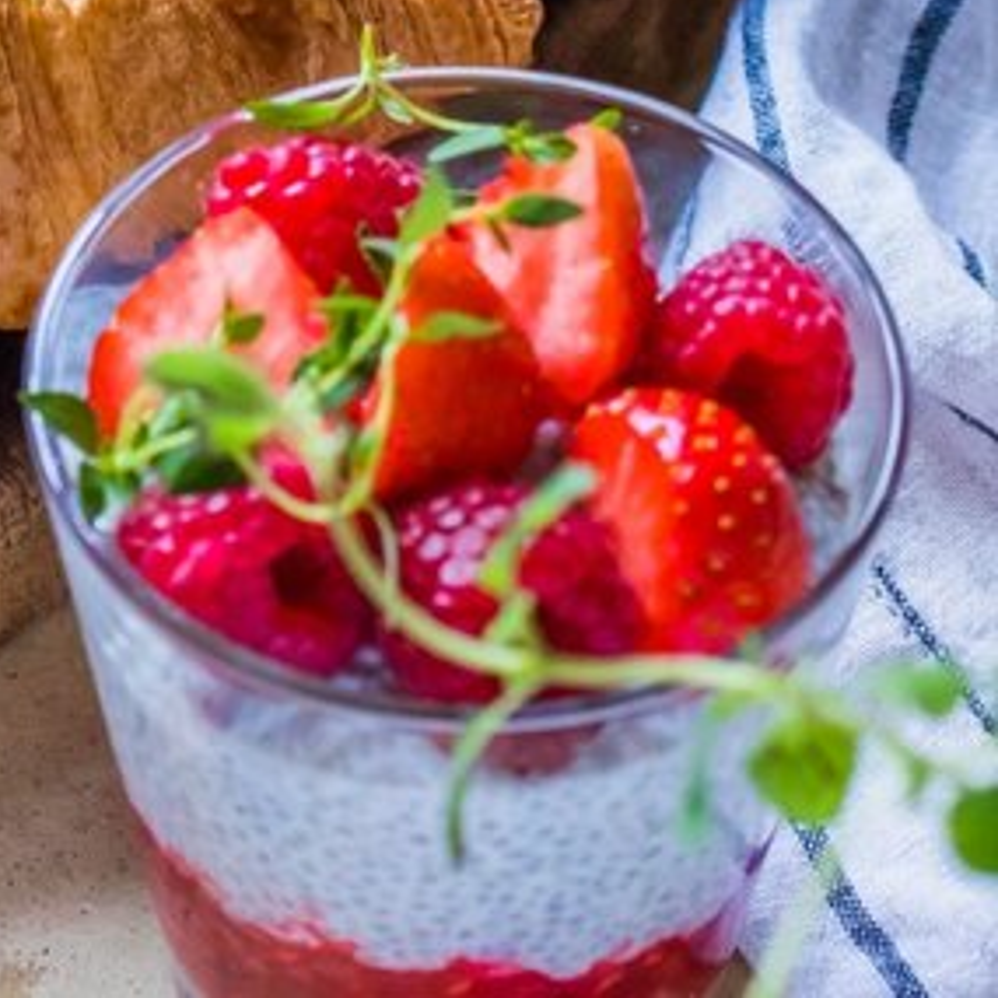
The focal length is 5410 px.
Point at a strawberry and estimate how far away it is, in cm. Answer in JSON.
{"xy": [695, 516], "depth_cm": 47.3}
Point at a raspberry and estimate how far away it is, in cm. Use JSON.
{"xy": [544, 572], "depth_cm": 46.9}
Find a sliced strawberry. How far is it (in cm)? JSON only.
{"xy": [576, 264], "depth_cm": 49.3}
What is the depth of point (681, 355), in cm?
49.3
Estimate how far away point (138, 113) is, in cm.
56.3
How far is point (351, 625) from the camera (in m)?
0.478
